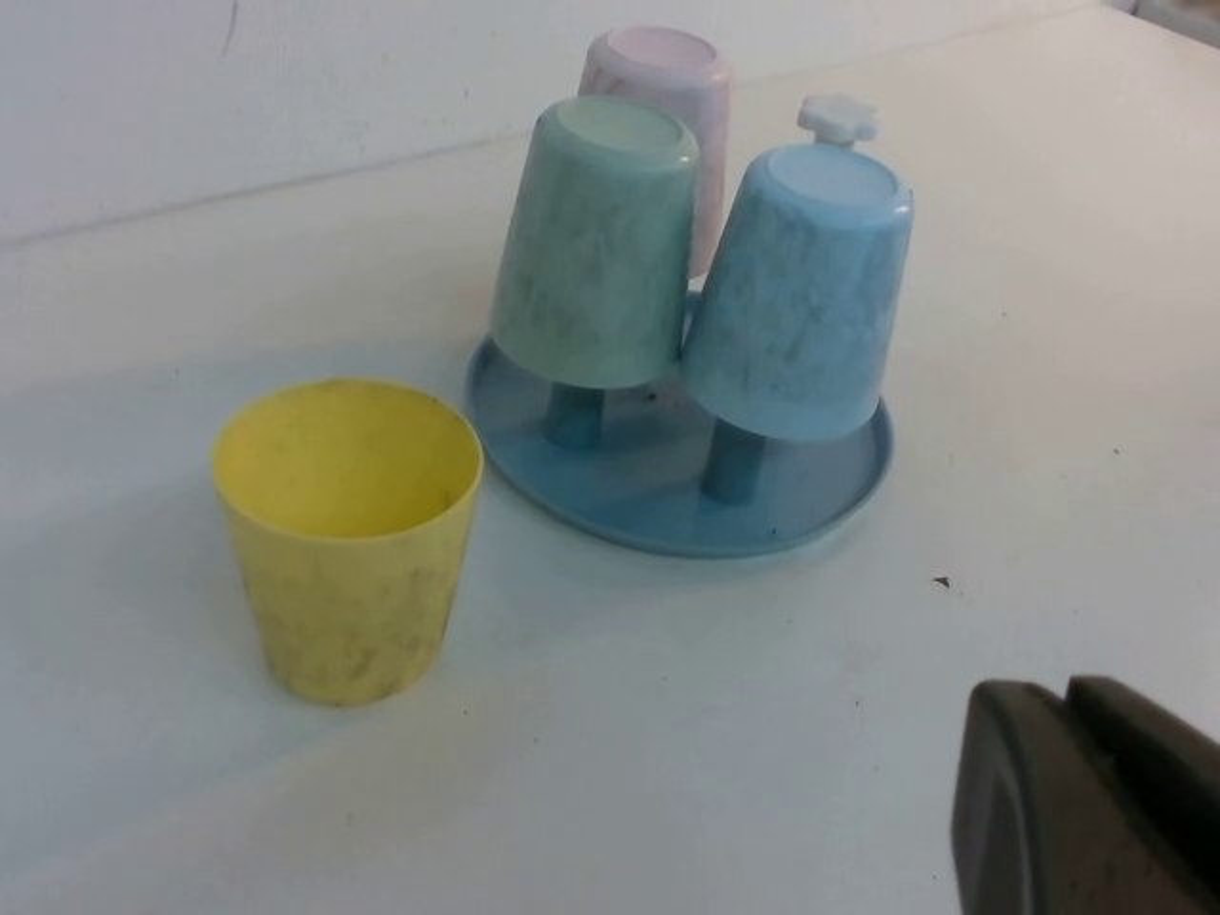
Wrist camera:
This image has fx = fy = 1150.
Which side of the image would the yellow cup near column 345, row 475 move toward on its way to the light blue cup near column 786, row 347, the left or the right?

right

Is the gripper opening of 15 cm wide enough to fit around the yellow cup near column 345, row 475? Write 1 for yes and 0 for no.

1

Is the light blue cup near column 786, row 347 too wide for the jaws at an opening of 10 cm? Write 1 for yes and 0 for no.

0

